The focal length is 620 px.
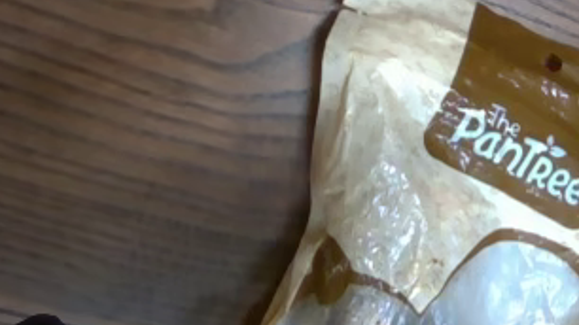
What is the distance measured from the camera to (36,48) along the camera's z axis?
0.217m

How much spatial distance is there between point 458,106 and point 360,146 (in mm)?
36

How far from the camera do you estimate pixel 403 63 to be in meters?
0.201

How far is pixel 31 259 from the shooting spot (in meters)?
0.228

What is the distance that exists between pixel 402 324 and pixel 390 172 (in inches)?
1.97

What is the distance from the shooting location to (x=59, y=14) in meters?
0.216

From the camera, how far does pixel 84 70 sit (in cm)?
21.9

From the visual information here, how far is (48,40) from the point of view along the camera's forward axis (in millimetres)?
217

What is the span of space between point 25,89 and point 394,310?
0.144m

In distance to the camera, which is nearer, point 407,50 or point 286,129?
point 407,50

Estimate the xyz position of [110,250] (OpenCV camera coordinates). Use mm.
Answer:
(-62, 31, 228)

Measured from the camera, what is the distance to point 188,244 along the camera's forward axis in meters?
0.230

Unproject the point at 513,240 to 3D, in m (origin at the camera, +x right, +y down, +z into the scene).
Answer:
(0.079, 0.028, 0.208)

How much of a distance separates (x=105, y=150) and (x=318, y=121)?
75 mm

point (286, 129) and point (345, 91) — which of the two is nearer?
point (345, 91)

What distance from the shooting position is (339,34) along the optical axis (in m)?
0.210

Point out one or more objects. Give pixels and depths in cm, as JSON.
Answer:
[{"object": "pouch", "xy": [521, 248], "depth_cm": 20.9}]
